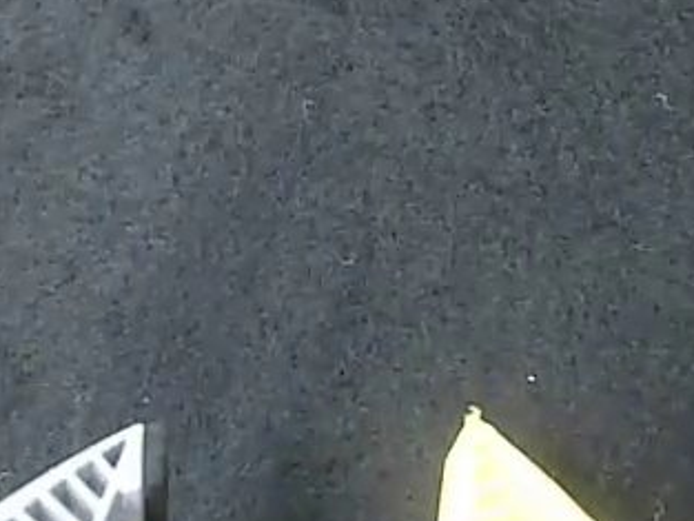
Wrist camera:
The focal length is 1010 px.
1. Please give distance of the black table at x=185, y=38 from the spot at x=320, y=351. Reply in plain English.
The actual distance between the black table at x=185, y=38 and the spot at x=320, y=351 is close to 5.9 cm.
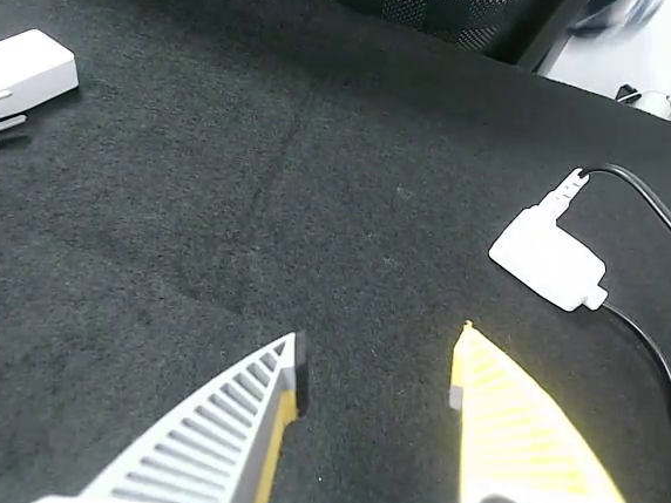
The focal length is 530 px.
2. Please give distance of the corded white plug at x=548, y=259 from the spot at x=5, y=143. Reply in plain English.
The actual distance between the corded white plug at x=548, y=259 and the spot at x=5, y=143 is close to 24.9 cm.
